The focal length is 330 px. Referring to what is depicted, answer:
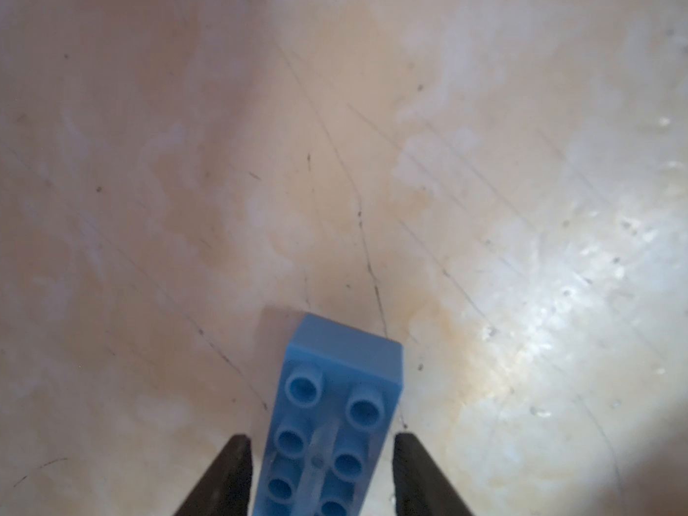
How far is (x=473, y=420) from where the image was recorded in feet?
0.337

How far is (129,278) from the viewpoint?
110mm

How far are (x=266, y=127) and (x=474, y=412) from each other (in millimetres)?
99

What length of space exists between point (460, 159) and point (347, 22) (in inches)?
1.66

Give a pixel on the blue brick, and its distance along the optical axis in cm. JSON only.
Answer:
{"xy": [328, 432], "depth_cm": 8.7}

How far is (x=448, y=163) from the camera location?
8.7 cm

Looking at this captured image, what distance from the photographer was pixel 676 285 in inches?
3.38

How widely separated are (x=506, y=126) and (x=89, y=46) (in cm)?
11.7

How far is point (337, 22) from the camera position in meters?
0.083

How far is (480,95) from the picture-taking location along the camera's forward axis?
82mm

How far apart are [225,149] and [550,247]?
0.091 m

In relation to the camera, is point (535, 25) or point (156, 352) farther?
point (156, 352)

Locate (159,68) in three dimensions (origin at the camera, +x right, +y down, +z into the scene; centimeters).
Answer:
(-5.3, -5.0, 9.1)

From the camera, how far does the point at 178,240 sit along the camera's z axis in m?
0.104

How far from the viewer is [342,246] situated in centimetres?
9.6

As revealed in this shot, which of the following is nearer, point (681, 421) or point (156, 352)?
point (681, 421)

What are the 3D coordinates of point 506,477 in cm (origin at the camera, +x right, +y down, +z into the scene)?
(5.0, 6.4, 10.6)

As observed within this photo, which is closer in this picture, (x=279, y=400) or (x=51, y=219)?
(x=279, y=400)
